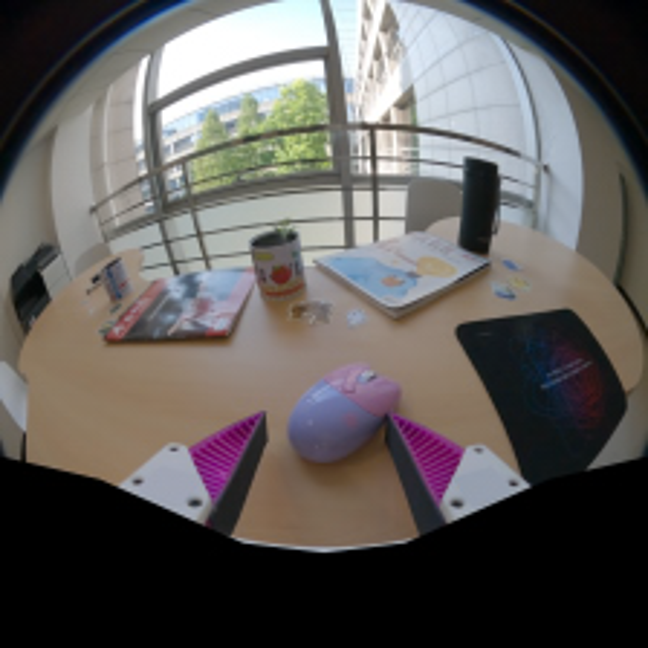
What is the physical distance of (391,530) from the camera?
0.408 feet

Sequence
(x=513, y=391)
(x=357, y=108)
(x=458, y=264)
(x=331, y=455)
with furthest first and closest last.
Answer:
1. (x=357, y=108)
2. (x=458, y=264)
3. (x=513, y=391)
4. (x=331, y=455)

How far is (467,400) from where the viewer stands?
204 mm

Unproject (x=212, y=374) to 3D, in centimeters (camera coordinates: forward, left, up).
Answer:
(25.8, 12.4, -5.7)

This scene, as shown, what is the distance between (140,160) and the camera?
4.353 feet

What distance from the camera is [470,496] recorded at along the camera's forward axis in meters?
0.06

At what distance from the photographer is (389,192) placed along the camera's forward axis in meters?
1.42

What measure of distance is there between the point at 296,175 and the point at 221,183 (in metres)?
0.56

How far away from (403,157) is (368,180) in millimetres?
285

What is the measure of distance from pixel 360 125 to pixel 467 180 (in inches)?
45.72

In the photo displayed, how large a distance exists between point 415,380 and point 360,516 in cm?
13.9

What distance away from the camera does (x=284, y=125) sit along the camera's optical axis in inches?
48.77

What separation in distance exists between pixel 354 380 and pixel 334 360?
0.08 meters

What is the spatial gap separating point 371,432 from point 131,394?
0.916 feet

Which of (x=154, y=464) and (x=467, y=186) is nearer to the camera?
(x=154, y=464)

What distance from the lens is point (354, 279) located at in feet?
1.22

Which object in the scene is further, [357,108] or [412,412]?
[357,108]

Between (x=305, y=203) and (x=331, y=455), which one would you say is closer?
(x=331, y=455)

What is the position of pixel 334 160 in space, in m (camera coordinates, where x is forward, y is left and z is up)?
(1.365, -0.061, 1.028)

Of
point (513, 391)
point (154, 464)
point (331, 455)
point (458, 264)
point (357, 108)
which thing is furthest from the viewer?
point (357, 108)

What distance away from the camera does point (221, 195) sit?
5.066 feet

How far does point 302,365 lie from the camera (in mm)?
260

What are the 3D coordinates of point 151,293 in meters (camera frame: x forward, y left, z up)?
(0.428, 0.353, 0.060)
